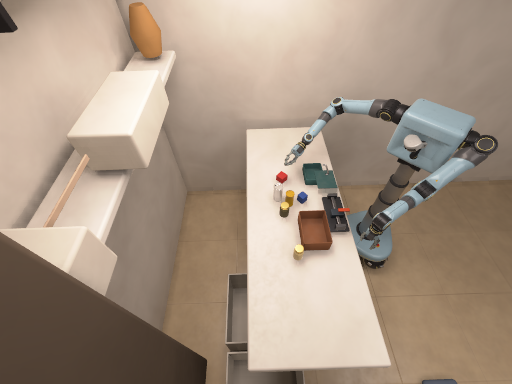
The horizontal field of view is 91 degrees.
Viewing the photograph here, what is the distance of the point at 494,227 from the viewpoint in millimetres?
2572

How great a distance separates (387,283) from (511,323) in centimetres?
93.9

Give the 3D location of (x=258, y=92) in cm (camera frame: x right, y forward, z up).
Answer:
(2.0, 201.8, 79.4)

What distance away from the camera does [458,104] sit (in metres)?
2.153

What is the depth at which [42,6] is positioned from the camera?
3.240 ft

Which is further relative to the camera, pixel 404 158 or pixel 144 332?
pixel 404 158

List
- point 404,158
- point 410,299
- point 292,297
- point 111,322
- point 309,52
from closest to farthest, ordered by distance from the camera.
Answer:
point 111,322 < point 292,297 < point 404,158 < point 309,52 < point 410,299

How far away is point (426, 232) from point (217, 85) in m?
2.441

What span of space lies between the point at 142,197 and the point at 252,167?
81.5cm

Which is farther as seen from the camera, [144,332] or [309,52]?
[309,52]

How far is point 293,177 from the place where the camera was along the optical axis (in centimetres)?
181.8

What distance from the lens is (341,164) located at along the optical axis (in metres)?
2.683

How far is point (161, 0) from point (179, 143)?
1126 millimetres

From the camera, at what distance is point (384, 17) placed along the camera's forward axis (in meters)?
1.635

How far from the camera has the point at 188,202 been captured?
9.393ft

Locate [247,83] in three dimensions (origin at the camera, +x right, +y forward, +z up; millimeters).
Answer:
(-66, 1957, 839)

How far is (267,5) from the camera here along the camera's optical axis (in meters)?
1.568

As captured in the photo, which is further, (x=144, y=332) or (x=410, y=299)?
(x=410, y=299)

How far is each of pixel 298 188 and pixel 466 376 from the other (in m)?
1.827

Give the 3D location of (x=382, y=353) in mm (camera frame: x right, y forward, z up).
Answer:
(571, 1143, -729)

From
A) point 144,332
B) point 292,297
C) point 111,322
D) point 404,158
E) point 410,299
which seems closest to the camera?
point 111,322

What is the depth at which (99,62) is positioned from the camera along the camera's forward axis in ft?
4.410

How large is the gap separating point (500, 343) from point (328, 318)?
176.8cm
